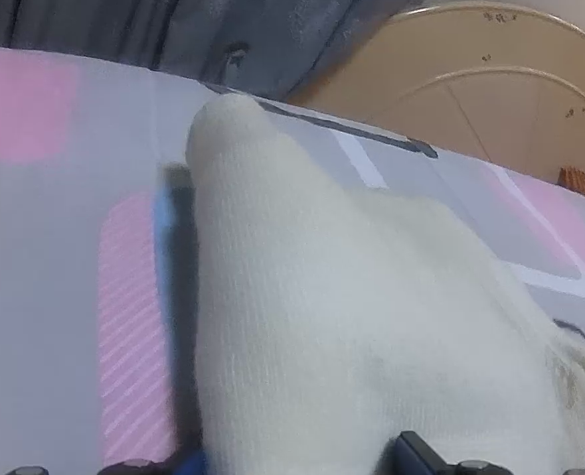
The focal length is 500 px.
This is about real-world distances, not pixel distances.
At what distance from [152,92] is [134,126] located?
6.8 centimetres

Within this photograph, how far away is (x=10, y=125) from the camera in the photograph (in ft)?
0.878

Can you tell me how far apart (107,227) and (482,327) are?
0.176 metres

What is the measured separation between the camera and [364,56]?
4.333 feet

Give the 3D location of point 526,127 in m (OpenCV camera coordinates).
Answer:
(0.805, -0.414, 1.583)

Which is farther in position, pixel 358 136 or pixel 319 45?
pixel 319 45

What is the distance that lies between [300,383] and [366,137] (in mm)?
365

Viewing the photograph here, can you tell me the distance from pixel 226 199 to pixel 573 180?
1.909 meters

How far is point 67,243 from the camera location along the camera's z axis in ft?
0.673

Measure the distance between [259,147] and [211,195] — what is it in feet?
0.107

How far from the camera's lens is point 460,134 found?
1.552 meters

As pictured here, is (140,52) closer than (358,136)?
No

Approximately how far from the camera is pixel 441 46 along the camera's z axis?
1357mm

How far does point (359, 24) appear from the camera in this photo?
3.817ft

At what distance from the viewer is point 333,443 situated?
0.135m

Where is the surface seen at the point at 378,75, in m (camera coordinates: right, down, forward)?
(0.241, -0.473, 1.367)

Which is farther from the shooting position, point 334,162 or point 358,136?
point 358,136

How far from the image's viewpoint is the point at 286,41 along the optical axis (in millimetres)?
1174

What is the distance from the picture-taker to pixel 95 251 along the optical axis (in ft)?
0.683

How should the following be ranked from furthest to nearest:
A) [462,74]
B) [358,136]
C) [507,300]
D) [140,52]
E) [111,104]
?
[462,74] > [140,52] > [358,136] > [111,104] > [507,300]

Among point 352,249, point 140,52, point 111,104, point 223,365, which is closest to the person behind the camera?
point 223,365

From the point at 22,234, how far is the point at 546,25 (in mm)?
1641

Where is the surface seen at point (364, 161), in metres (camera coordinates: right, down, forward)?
(0.062, -0.067, 0.425)
